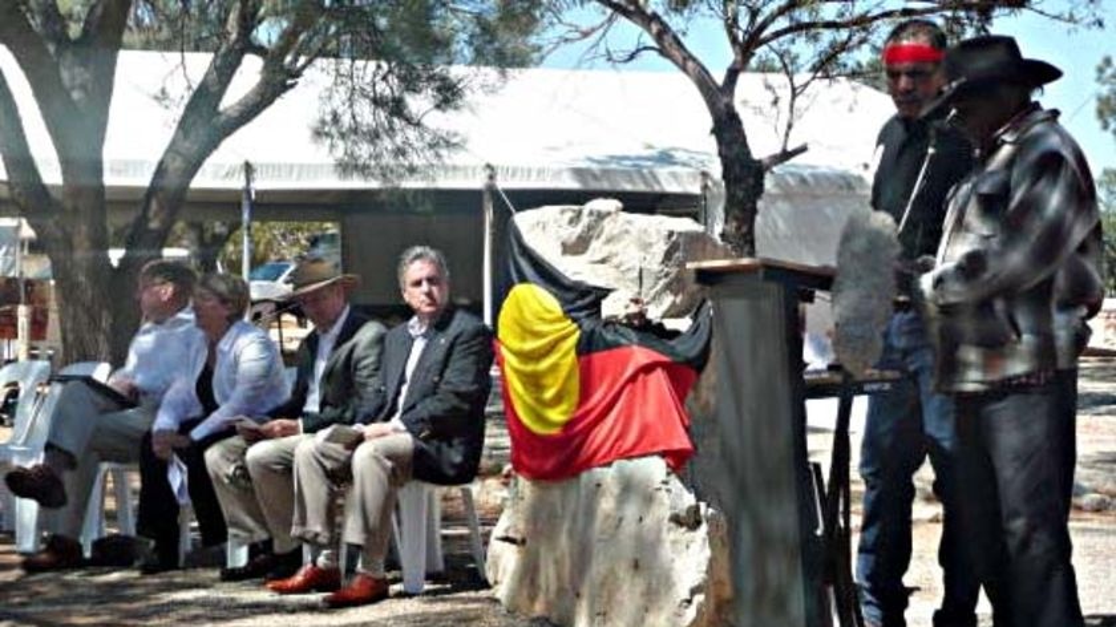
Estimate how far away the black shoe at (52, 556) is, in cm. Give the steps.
Opposite edges: (21, 563), (83, 556)
True span across the view ≈ 27.5 cm
Span in pixels = √((83 - 21)² + (563 - 556)²) = 62 px
Focal length ≈ 1880 px
Depth = focal length × true span / span in pixels = 1880 × 27.5 / 62 = 833.9 cm
